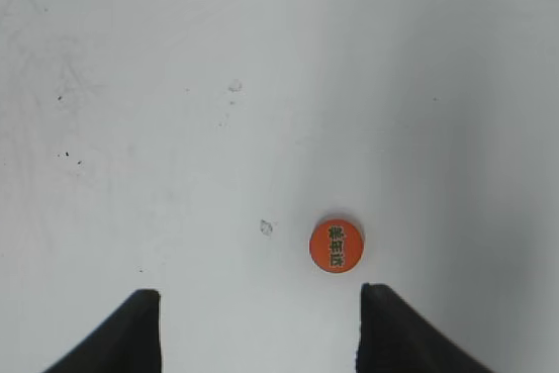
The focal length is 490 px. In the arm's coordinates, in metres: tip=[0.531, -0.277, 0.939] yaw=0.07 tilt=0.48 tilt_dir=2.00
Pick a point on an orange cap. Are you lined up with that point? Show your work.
Orange cap: at (338, 241)
Going straight down, the gripper lands at: (304, 272)
Offset right in the image ~ 0.018 m
Offset up in the image ~ 0.019 m
Image right, in the arm's axes = (cos(yaw), sin(yaw)) = (cos(0.07), sin(0.07)) = (0.998, 0.070)
Image up, in the arm's axes = (-sin(yaw), cos(yaw)) = (-0.070, 0.998)
Move = offset right * image right + offset up * image up = 0.018 * (0.998, 0.070) + 0.019 * (-0.070, 0.998) = (0.017, 0.020) m
Target = tip + move = (0.531, -0.277) + (0.017, 0.020) = (0.548, -0.257) m
Length of the move = sqrt(0.017**2 + 0.020**2) = 0.026 m
Lined up (within 0.02 m)? 0.026 >= 0.02, so no
